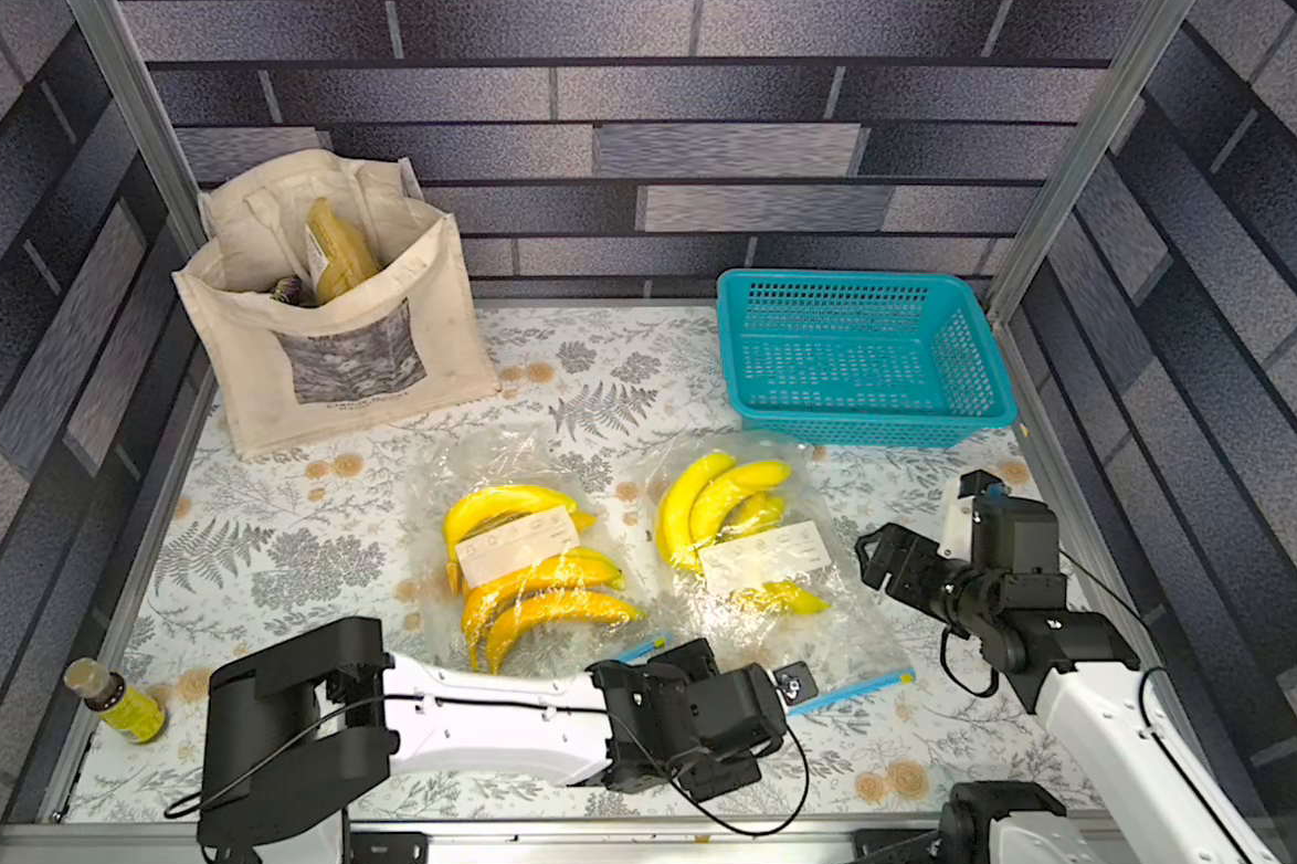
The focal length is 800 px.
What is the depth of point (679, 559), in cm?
90.3
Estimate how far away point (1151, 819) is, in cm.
47.9
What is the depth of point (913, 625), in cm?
91.4
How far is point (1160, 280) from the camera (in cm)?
92.9
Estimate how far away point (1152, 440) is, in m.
0.941
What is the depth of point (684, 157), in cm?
108.6
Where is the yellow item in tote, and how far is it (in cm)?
(352, 261), 95.2 cm
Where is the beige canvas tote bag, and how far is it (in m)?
(409, 339), 0.984 m
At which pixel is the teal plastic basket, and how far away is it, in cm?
(814, 356), 117.3 cm
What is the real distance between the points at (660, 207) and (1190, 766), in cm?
85.1
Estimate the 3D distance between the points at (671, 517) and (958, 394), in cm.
45.1
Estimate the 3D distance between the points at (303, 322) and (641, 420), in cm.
46.6
